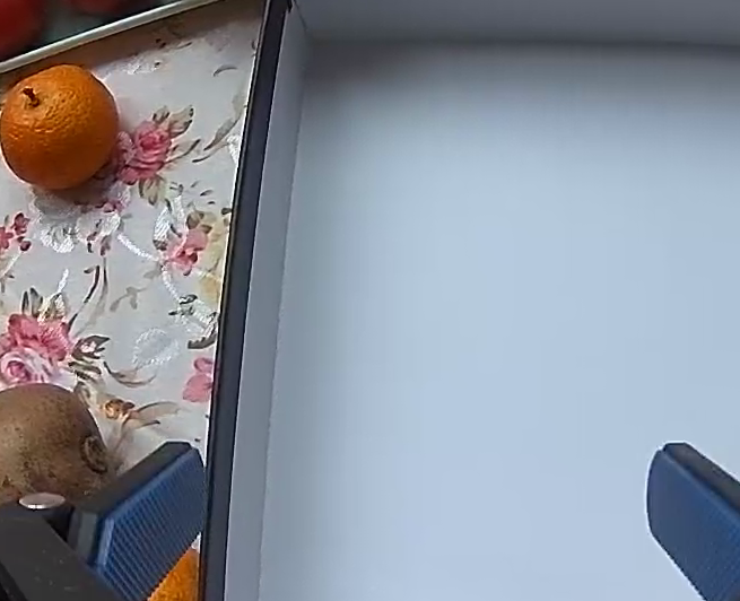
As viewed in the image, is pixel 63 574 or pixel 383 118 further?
pixel 383 118

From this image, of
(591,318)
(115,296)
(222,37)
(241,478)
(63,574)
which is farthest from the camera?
(222,37)

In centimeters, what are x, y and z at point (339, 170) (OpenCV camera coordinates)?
(-0.9, -4.0, 25.5)

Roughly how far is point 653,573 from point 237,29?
0.22m

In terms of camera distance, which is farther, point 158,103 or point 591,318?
point 158,103

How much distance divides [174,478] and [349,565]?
0.355 feet

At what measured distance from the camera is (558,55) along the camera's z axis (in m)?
0.26

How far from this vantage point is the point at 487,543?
0.713 ft

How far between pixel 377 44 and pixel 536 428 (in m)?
0.13

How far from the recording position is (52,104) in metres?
0.25

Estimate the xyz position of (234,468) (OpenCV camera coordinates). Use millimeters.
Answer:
(-34, 42, 206)

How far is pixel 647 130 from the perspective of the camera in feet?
0.81

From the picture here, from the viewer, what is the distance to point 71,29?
29.1 cm

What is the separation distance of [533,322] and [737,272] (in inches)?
2.47

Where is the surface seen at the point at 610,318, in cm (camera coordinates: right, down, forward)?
(6.8, 0.5, 23.1)

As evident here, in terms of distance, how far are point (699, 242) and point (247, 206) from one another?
130mm

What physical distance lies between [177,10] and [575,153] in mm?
145

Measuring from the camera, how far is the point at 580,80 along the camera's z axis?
255 millimetres

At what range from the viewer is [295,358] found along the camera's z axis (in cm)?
24.0

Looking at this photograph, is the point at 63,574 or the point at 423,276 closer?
the point at 63,574

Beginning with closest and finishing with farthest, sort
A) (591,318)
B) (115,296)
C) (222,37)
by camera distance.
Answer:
1. (591,318)
2. (115,296)
3. (222,37)

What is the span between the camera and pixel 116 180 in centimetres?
26.8

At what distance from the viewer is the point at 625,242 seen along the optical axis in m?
0.24
